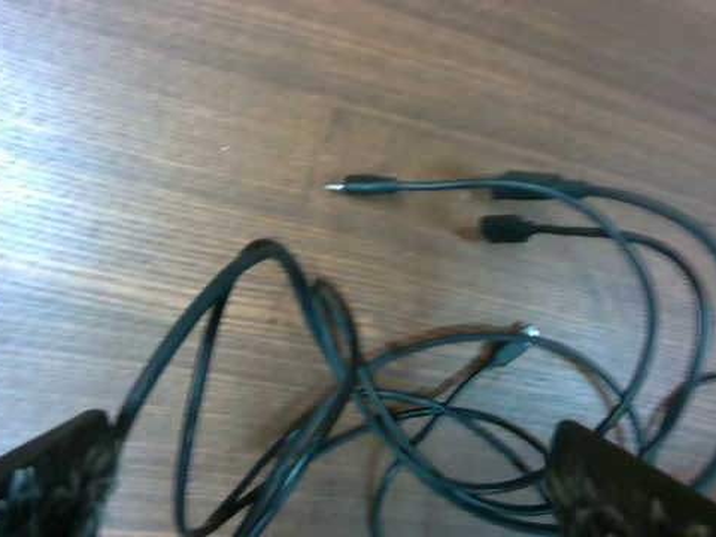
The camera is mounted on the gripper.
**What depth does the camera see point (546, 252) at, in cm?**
About 23.0 cm

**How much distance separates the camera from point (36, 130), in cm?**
About 17.4 cm

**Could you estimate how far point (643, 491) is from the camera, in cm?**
About 6.9 cm

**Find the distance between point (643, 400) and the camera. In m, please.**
About 0.246 m

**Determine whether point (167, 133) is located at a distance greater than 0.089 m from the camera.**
Yes

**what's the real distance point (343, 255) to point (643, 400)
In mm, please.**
About 170 mm

